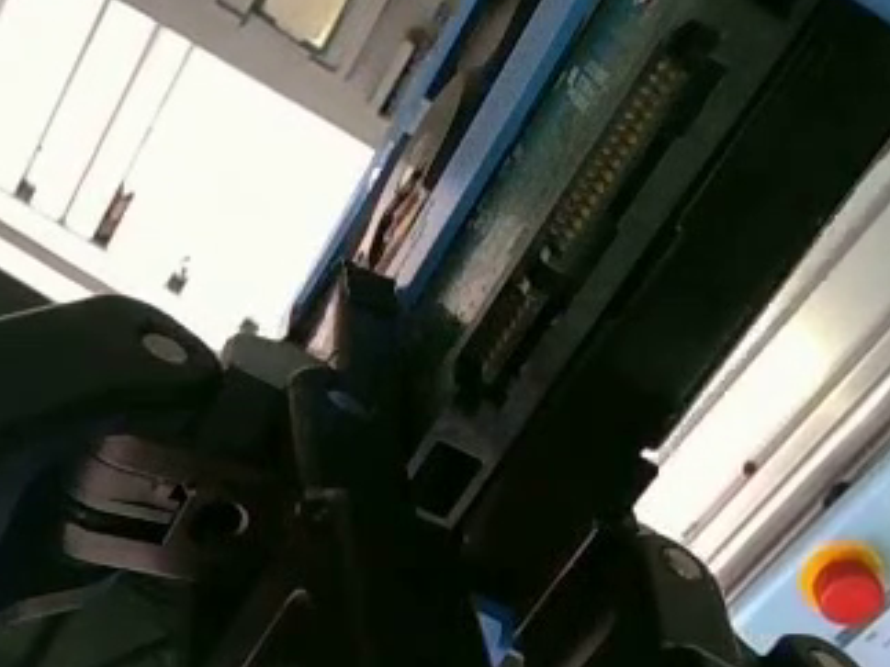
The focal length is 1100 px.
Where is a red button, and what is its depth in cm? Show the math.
Pixel: (850, 593)
Opposite edges: (830, 566), (867, 621)
Span in pixels = √((867 − 830)² + (621 − 566)²) = 66 px
Real span ≈ 3.0 cm
Depth = focal length × real span ÷ span in pixels = 1100 × 3.0 ÷ 66 = 50.0 cm
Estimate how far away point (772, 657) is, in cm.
12.2
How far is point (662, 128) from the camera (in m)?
0.111
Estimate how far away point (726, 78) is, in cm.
10.8
